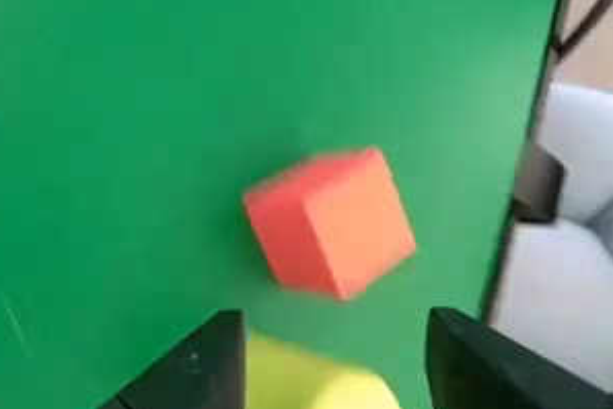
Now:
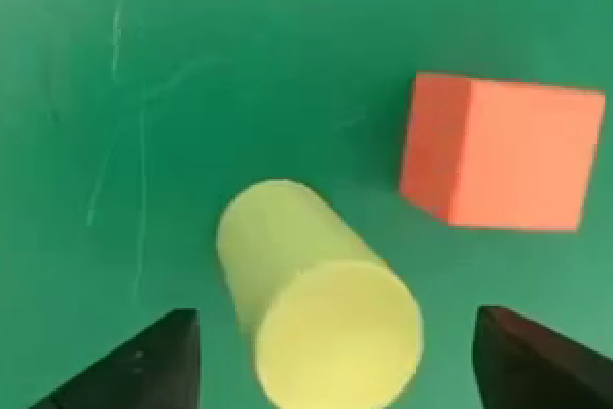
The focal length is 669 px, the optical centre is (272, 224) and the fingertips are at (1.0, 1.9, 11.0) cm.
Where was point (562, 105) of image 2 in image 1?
[358, 165]
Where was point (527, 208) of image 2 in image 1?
[381, 251]
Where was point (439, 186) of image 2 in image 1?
[315, 270]
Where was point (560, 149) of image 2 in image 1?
[375, 196]
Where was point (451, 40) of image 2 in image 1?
[249, 155]
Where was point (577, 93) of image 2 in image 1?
[360, 152]
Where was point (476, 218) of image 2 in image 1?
[353, 282]
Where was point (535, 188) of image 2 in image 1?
[378, 231]
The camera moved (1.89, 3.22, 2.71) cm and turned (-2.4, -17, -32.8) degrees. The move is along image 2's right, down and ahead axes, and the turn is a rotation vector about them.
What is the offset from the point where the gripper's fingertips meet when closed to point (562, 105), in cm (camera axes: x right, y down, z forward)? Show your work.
Same point in image 1: (358, 165)
Lens distortion: small
With the camera's turn undone = (358, 165) rotated by (2.4, 17, 32.8) degrees = (593, 252)
Parallax in y = 252 - 105 = 147 px
Pixels from centre = 252 - 224 = 28 px
Depth = (focal length · move down - pixels from centre · move ahead) / parallax = (669 · 3.22 - 28 · 2.71) / 147 = (2154.18 - 75.88) / 147 = 2078.3 / 147 = 14.1 cm
Right of the camera = (x - centre x) · depth / focal length = (562 - 272) · 14.1 / 669 = 6.1 cm
Down from the camera = (y - centre y) · depth / focal length = (105 - 224) · 14.1 / 669 = -2.5 cm
Offset = (right, down, depth) - fingertips = (6.1, -2.5, 14.1) - (1.0, 1.9, 11.0) = (5.1, -4.4, 3.1) cm
Would closing now pinch that exact spot? no
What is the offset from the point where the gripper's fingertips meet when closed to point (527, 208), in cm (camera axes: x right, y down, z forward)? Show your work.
Same point in image 1: (381, 251)
Lens distortion: small
With the camera's turn undone = (381, 251) rotated by (2.4, 17, 32.8) degrees = (561, 344)
Parallax in y = 344 - 208 = 136 px
Pixels from centre = 344 - 224 = 120 px
Depth = (focal length · move down - pixels from centre · move ahead) / parallax = (669 · 3.22 - 120 · 2.71) / 136 = (2154.18 - 325.2) / 136 = 1828.98 / 136 = 13.4 cm
Right of the camera = (x - centre x) · depth / focal length = (527 - 272) · 13.4 / 669 = 5.1 cm
Down from the camera = (y - centre y) · depth / focal length = (208 - 224) · 13.4 / 669 = -0.3 cm
Offset = (right, down, depth) - fingertips = (5.1, -0.3, 13.4) - (1.0, 1.9, 11.0) = (4.1, -2.2, 2.4) cm
Would closing now pinch that exact spot? no
